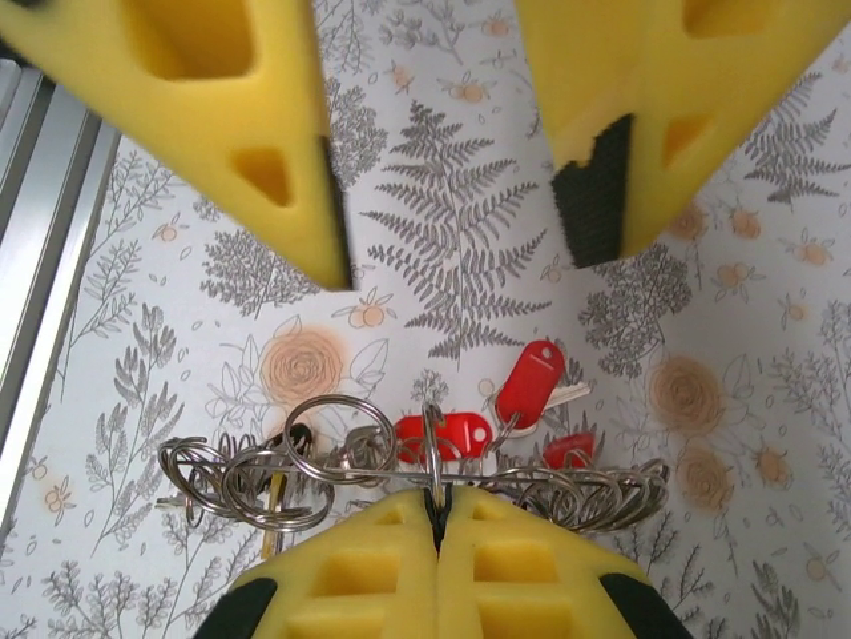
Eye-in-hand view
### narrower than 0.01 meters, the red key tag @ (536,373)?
nope

